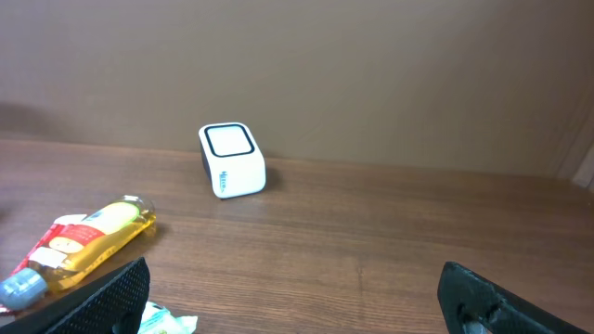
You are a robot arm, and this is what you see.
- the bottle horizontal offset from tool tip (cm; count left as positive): +22.6
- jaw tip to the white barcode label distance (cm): 31.6
